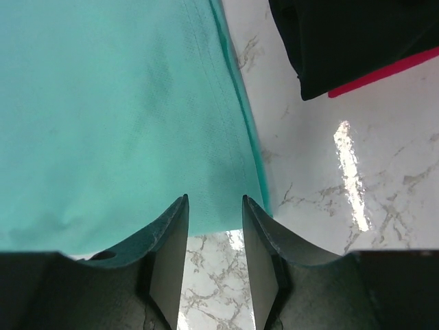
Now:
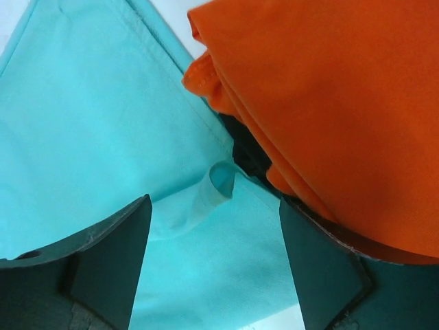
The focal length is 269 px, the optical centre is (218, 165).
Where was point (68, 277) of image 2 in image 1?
on the gripper
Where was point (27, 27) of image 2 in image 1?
out of view
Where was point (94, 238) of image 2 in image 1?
on the gripper
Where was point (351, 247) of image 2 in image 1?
on the gripper
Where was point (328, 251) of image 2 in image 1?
on the gripper
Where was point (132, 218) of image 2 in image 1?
on the gripper
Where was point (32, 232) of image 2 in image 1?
out of view
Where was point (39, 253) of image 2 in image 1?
on the gripper
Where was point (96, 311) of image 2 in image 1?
on the gripper
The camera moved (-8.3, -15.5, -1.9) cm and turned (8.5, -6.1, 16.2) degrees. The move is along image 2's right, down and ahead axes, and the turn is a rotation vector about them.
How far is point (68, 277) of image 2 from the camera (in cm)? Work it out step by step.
Same point in image 1: it moves with the camera, so can't triangulate
Depth by eye ≈ 6.8 cm
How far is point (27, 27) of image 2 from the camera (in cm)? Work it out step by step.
Same point in image 1: out of view, so can't triangulate
Depth by eye ≈ 23.7 cm
